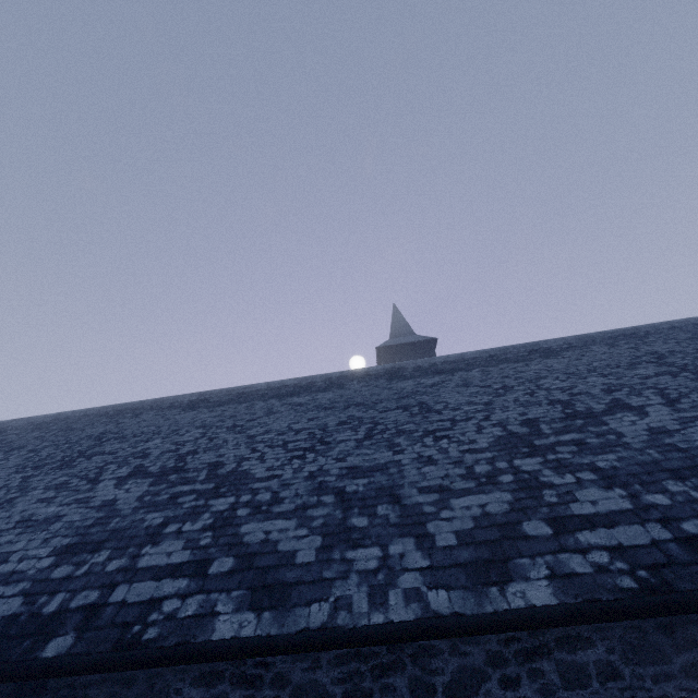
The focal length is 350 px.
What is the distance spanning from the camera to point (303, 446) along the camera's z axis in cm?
818

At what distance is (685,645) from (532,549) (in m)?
1.51

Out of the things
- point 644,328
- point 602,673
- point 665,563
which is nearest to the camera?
point 602,673

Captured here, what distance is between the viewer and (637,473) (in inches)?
214

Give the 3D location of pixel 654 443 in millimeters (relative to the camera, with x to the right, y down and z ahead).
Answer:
(5311, 1638, 6059)

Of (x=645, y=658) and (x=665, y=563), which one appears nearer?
(x=645, y=658)

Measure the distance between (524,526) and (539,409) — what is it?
3818mm

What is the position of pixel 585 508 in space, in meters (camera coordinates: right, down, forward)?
(3.36, 2.27, 4.96)

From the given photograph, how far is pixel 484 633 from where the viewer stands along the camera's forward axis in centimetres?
374

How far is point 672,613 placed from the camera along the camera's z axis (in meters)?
3.62

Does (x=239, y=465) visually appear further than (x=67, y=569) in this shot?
Yes

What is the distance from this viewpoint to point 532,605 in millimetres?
3807

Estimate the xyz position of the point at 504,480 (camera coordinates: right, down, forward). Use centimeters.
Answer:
(260, 220, 583)

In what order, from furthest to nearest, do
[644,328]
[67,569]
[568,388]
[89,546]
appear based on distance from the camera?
[644,328], [568,388], [89,546], [67,569]

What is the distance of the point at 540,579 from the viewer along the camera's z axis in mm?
4086

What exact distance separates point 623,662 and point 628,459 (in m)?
3.13

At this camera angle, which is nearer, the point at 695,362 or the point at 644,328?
the point at 695,362

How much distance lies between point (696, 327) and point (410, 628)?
13.5 meters

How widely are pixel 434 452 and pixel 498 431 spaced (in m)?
1.51

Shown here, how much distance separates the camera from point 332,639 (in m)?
3.86

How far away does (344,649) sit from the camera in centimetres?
398

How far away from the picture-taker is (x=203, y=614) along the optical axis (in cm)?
436

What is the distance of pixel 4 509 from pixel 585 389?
13322 mm
